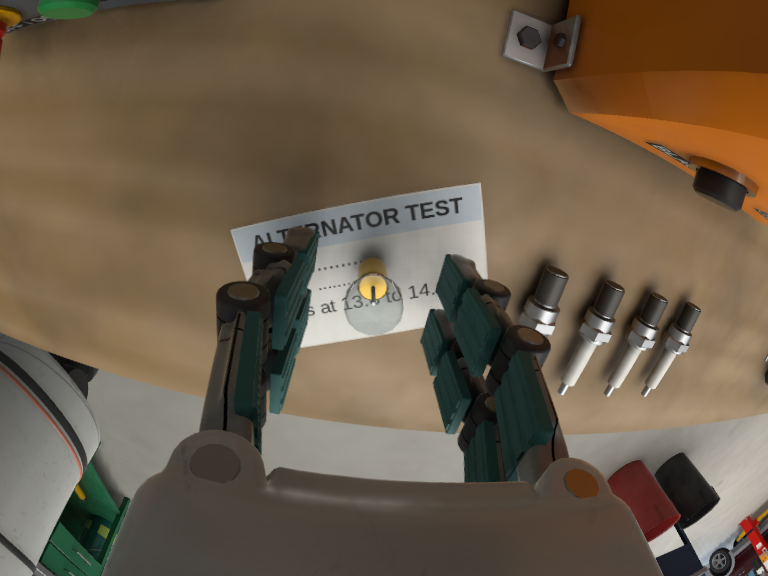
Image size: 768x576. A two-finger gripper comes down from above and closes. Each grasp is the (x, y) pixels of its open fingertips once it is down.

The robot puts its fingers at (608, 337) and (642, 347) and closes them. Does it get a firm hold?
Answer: Yes

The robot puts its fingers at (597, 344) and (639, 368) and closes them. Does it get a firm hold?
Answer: Yes

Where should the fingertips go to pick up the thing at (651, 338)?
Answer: [[597, 351], [642, 359]]

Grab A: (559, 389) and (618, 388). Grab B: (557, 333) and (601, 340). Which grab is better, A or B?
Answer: B

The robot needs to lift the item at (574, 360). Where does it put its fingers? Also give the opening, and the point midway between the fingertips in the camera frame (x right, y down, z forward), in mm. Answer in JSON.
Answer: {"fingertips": [[541, 341], [612, 343]], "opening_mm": 60, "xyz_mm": [126, 35, 210]}

